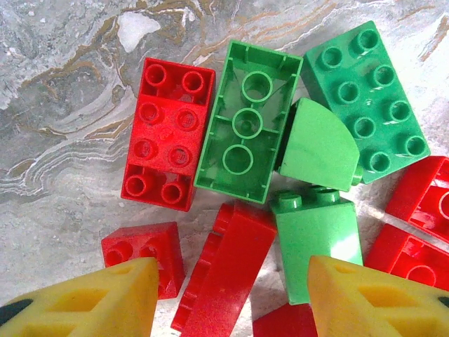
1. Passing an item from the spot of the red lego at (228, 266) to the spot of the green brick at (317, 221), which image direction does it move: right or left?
Right
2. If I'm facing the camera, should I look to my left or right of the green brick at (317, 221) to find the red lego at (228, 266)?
Right
